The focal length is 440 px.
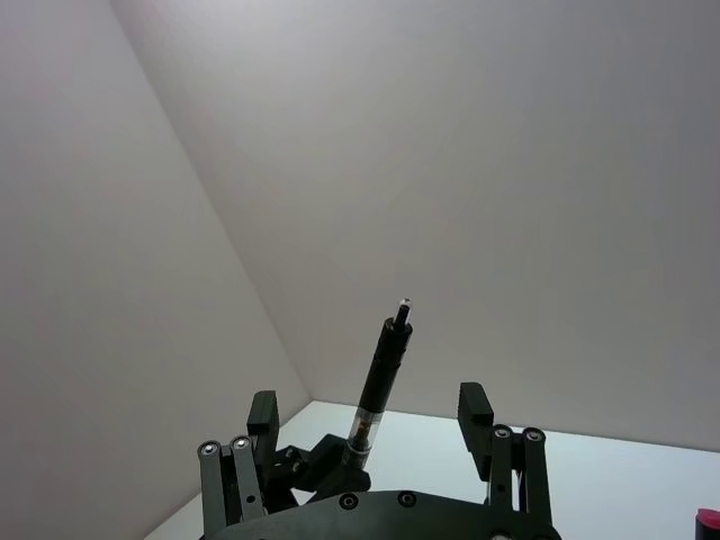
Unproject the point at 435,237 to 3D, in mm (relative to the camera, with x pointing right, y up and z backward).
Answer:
(103, 43, -583)

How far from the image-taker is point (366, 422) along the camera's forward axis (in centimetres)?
19.3

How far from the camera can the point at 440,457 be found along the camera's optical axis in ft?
2.13

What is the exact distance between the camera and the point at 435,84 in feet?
1.60

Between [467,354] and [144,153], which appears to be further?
[144,153]

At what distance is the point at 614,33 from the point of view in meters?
0.36

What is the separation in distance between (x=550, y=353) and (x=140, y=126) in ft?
2.89

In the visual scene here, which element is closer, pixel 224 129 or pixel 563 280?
pixel 563 280

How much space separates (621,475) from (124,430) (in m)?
0.81

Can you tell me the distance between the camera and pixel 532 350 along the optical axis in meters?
0.55

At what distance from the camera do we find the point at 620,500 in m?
0.46

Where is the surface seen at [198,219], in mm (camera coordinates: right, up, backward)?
(-351, 112, -976)

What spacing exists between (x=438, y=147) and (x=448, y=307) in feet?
0.73

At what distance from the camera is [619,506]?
1.477 feet

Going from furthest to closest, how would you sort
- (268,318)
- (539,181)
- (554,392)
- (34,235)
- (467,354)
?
(268,318) → (34,235) → (467,354) → (554,392) → (539,181)

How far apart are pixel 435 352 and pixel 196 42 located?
65.9cm

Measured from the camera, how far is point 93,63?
868mm

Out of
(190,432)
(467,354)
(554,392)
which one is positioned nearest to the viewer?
(554,392)

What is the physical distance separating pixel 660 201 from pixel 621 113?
86mm

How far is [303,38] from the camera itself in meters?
0.59

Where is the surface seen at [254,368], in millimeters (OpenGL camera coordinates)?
(-238, -227, -1024)

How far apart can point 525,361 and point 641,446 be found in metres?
0.15

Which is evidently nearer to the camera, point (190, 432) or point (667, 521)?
point (667, 521)
